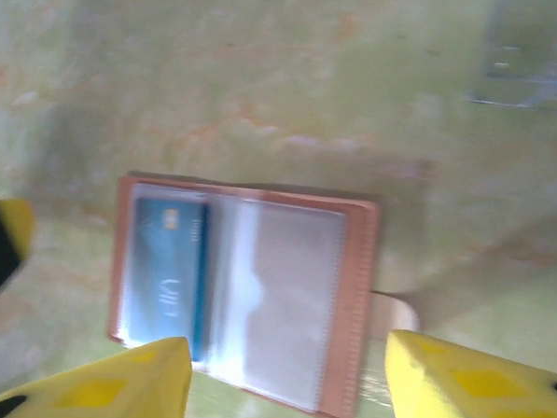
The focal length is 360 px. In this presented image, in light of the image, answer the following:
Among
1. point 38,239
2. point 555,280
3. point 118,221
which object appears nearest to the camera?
point 555,280

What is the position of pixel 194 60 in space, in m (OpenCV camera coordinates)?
(-0.049, -0.087, 0.211)

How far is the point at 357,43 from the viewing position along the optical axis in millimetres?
171

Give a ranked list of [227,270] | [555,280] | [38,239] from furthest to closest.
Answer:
[38,239], [227,270], [555,280]

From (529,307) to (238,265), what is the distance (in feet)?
0.429

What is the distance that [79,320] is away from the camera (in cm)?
25.0

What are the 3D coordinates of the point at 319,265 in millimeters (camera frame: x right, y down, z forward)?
(20, 27, 177)

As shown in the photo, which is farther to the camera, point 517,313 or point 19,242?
point 19,242

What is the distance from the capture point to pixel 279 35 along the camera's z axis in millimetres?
188

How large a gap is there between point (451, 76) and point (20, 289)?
32.3 centimetres

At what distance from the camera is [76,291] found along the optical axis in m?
0.252

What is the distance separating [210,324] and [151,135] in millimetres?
119

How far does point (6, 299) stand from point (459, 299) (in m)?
0.323

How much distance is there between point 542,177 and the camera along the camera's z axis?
13.9 centimetres

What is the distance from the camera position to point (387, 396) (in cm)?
16.3

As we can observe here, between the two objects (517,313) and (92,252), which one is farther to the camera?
(92,252)

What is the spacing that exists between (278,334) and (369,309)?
49mm

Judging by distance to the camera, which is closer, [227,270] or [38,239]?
[227,270]

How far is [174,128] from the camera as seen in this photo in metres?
0.217

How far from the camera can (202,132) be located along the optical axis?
208mm

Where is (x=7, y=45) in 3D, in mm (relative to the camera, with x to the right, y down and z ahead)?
(-217, -131, 289)

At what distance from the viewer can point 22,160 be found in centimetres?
27.9

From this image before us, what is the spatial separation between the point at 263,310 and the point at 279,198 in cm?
5.8
